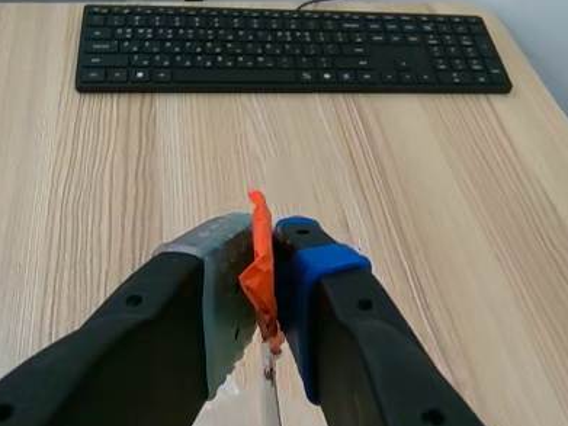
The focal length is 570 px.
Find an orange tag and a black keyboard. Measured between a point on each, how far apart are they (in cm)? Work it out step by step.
Orange tag: pixel (256, 281), depth ≈ 11.1 cm
Black keyboard: pixel (135, 48), depth ≈ 52.3 cm
Offset in the image plane ≈ 23.5 cm
Depth offset = 52.3 − 11.1 = 41.2 cm
Distance = √(offset in the image plane² + depth offset²) = √(23.5² + 41.2²) = 47.4 cm
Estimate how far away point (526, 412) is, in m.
0.364
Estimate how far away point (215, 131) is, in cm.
48.9
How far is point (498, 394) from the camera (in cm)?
36.9
